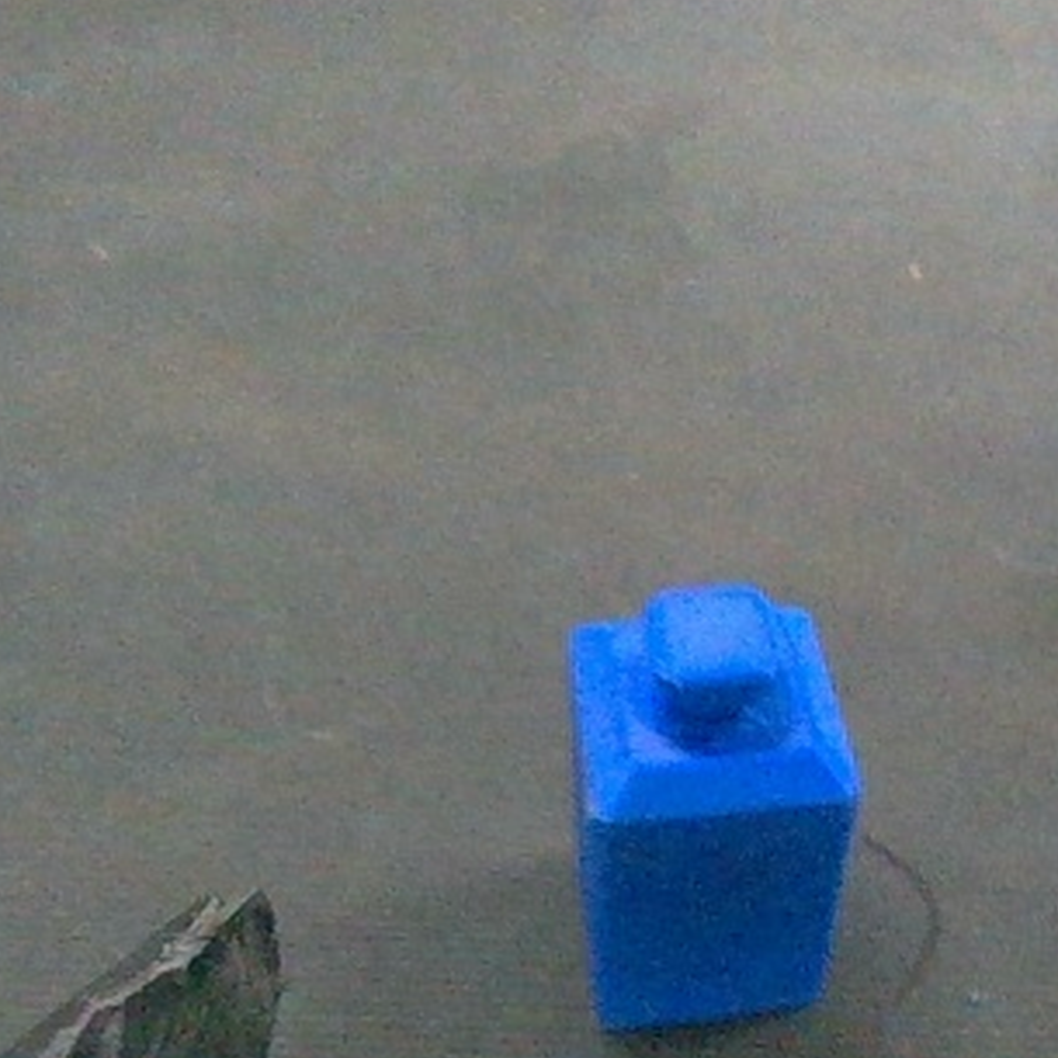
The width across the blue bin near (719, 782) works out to 4.7 cm.
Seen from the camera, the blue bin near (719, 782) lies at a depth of 23.1 cm.
